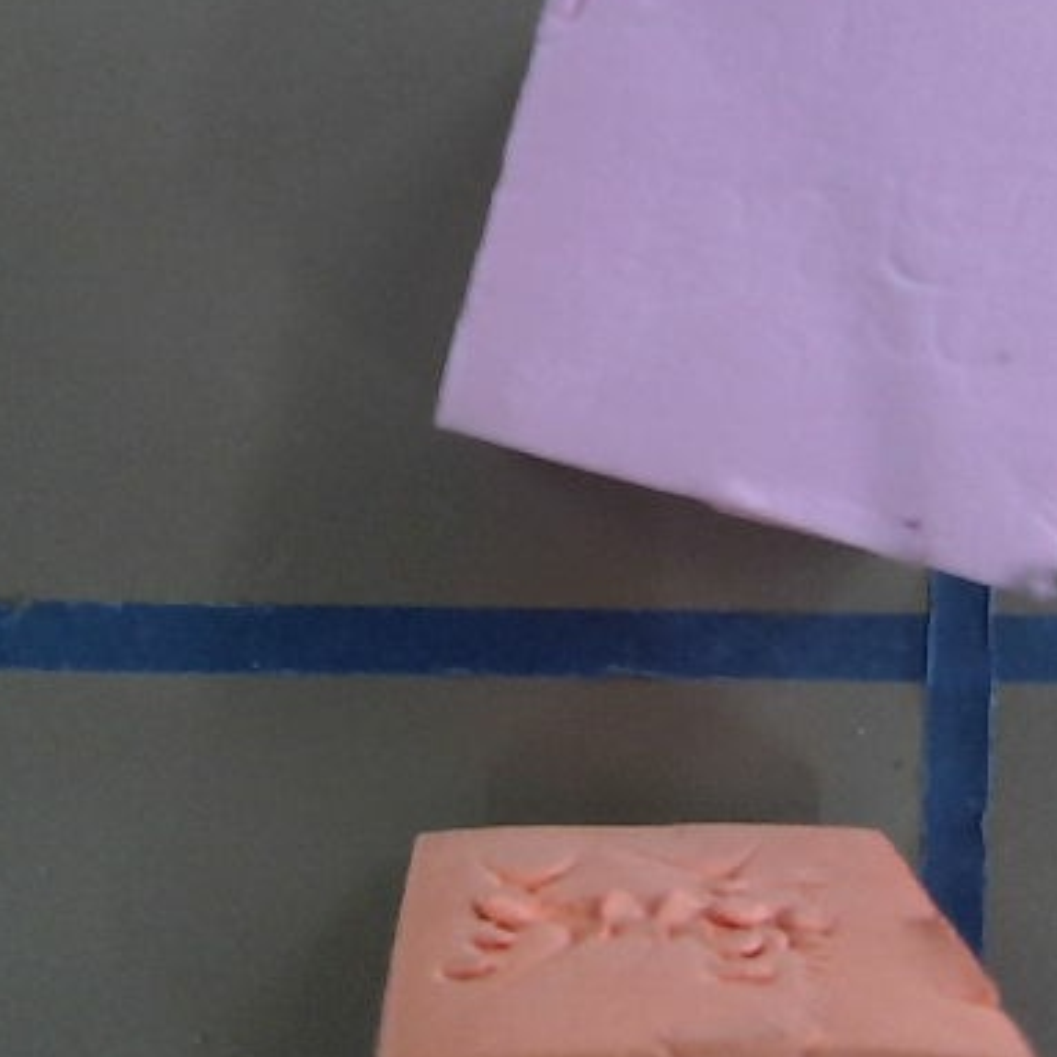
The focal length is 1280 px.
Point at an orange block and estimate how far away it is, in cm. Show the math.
Pixel: (691, 964)
Edge pixels: (393, 967), (981, 967)
Apparent size = 981 - 393 = 588 px
Physical size: about 5.7 cm
Distance from the camera = focal length * physical size / apparent size = 1280 * 5.7 / 588 = 12.4 cm
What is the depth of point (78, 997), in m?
0.18
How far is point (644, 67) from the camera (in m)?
0.12
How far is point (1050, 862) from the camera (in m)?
0.18
